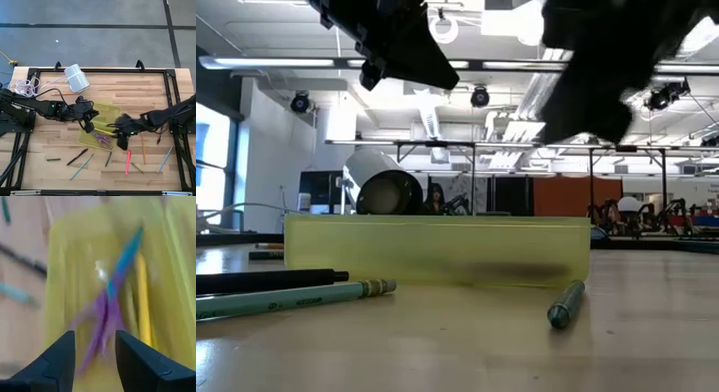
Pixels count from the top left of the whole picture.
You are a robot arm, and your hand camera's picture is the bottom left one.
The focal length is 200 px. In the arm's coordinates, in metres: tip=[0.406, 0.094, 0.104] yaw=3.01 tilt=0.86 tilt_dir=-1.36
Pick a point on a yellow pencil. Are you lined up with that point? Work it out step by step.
Yellow pencil: at (143, 298)
Spot straight below the gripper: (125, 363)
Error right in the image: about 0.027 m
Error up in the image: about 0.067 m
Image right, in the arm's axes = (cos(yaw), sin(yaw)) = (cos(3.01), sin(3.01)) = (-0.991, 0.131)
Image up, in the arm's axes = (-sin(yaw), cos(yaw)) = (-0.131, -0.991)
Move = error right * image right + error up * image up = 0.027 * (-0.991, 0.131) + 0.067 * (-0.131, -0.991) = (-0.036, -0.063) m
Goal = tip + move = (0.406, 0.094) + (-0.036, -0.063) = (0.370, 0.031) m
Length of the move = sqrt((-0.036)^2 + (-0.063)^2) = 0.073 m
Lined up (within 0.02 m)? 0.073 >= 0.02, so no
